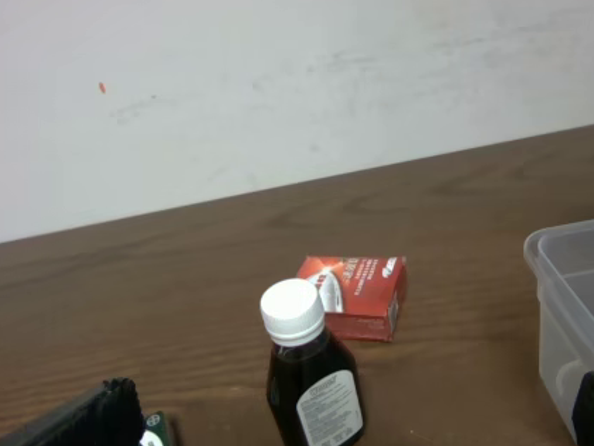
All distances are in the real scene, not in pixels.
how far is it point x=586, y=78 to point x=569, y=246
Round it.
Around 0.42 meters.
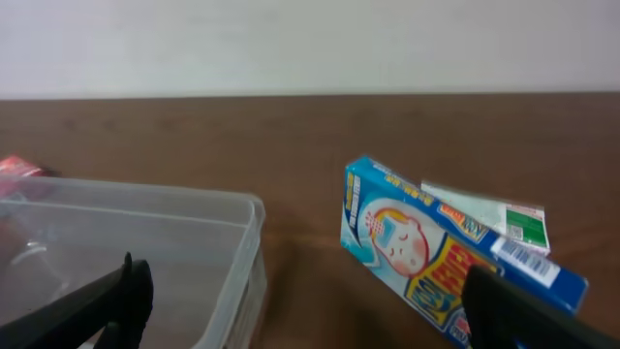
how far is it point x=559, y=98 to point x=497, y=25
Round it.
Around 0.16 meters.
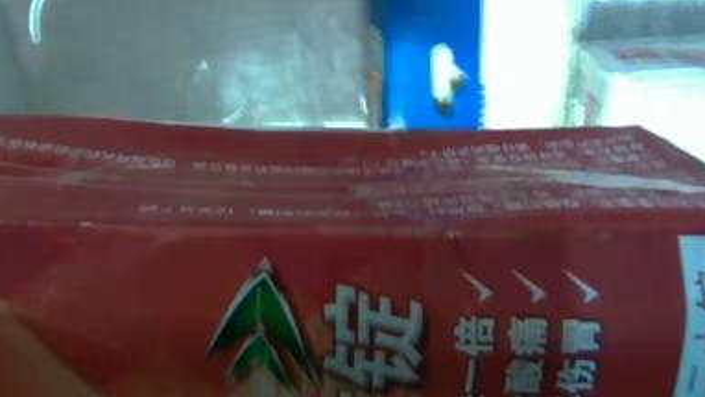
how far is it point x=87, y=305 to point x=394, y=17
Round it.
Around 0.14 meters.
